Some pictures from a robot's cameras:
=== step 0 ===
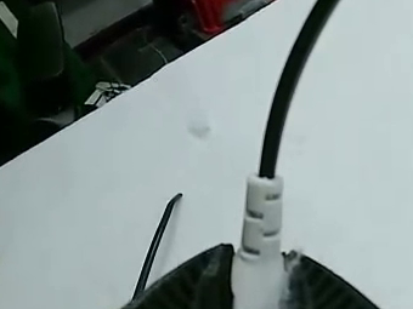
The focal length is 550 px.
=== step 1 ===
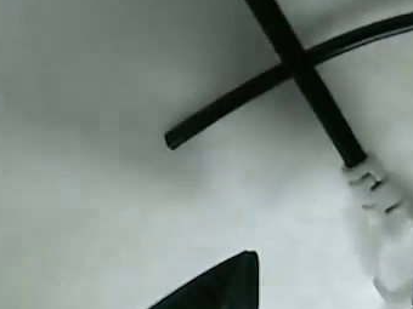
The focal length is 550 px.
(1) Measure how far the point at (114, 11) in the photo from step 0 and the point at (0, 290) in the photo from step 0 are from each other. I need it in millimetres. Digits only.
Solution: 1276
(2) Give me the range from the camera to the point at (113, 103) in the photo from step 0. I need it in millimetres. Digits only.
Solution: 497
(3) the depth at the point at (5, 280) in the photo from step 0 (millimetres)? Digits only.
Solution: 405
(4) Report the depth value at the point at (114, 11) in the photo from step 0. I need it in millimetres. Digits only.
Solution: 1576
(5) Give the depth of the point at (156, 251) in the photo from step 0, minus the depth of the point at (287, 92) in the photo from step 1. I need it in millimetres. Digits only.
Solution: 226
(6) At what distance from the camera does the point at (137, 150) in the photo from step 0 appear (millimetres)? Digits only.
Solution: 440
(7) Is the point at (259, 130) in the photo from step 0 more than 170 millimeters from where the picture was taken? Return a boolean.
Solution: True
